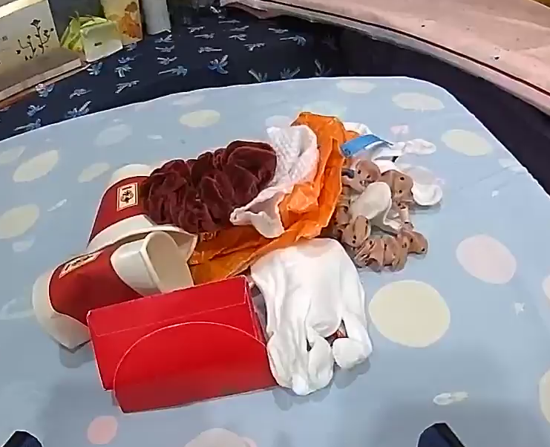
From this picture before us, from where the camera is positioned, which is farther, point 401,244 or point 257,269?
point 401,244

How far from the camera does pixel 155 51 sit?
2.882ft

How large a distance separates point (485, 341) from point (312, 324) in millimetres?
110

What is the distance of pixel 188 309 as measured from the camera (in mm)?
221

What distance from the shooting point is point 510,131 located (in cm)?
70.9

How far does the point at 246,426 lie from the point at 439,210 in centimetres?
22.8

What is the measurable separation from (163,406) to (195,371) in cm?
3.2

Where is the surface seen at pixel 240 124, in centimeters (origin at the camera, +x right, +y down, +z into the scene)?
(-3.5, -10.7, 48.2)

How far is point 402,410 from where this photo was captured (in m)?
0.219

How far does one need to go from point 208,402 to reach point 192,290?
0.063m

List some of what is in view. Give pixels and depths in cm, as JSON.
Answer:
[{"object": "maroon scrunchie", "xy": [207, 185], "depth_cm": 26.3}, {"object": "white glove", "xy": [318, 307], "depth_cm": 24.4}, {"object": "red box", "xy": [177, 346], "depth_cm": 21.8}, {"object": "brown scrunchie", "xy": [382, 241], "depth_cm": 30.0}, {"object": "orange bag", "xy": [303, 201], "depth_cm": 26.1}]

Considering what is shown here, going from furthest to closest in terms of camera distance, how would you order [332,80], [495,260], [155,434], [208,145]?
[332,80] > [208,145] > [495,260] > [155,434]

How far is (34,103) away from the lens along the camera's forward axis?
72.7 cm

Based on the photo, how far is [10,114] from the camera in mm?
705

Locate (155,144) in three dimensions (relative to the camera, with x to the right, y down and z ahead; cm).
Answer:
(-12.2, -8.5, 46.2)

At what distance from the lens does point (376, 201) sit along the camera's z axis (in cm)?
30.0

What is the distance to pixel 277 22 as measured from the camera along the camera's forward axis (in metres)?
0.977

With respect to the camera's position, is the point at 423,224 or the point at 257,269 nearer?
the point at 257,269
